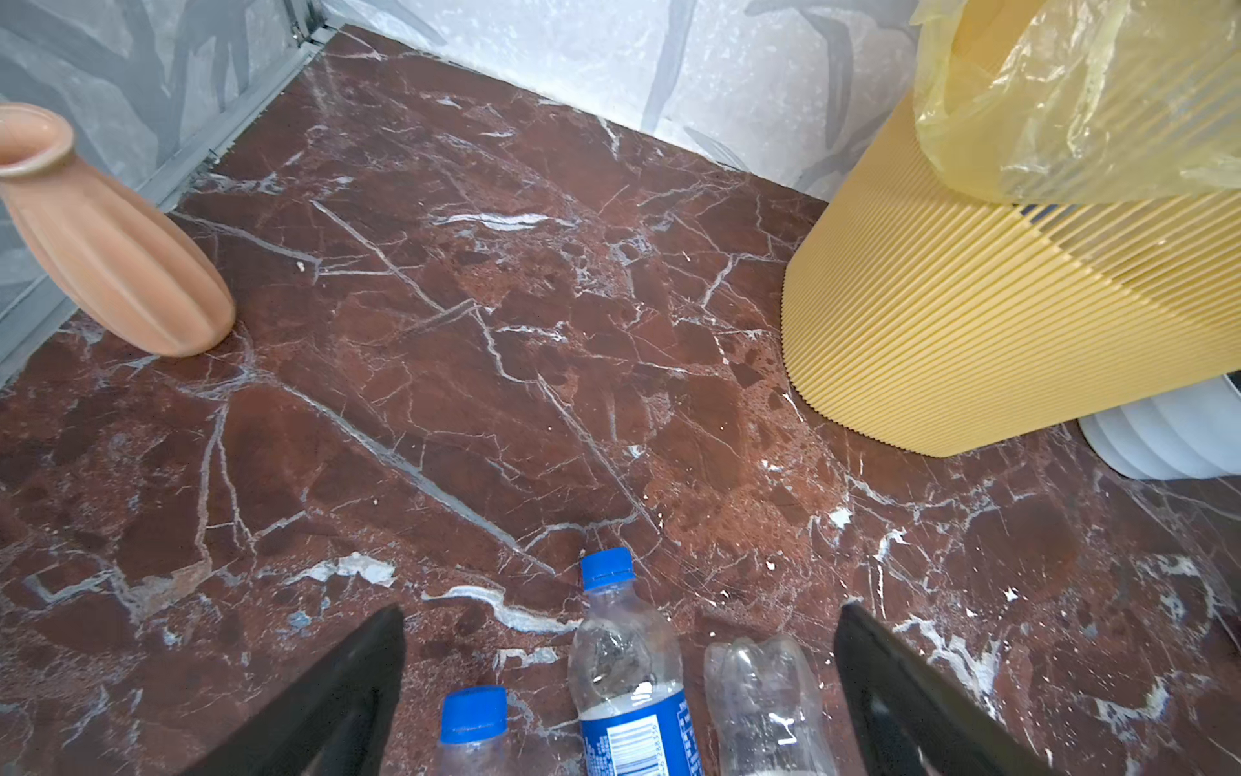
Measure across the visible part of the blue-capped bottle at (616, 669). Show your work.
Actual size ≈ 5.8 cm
Endpoints: (569, 679), (679, 657)
Size in the image = sqrt((679 - 569)^2 + (679 - 657)^2) = 112 px
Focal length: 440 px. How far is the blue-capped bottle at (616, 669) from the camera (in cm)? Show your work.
Depth = focal length * actual size / size in the image = 440 * 5.8 / 112 = 22.8 cm
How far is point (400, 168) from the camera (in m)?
0.388
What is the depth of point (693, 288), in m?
0.414
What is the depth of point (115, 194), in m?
0.206
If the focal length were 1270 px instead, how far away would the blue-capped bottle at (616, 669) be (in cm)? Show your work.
Depth = focal length * actual size / size in the image = 1270 * 5.8 / 112 = 65.8 cm
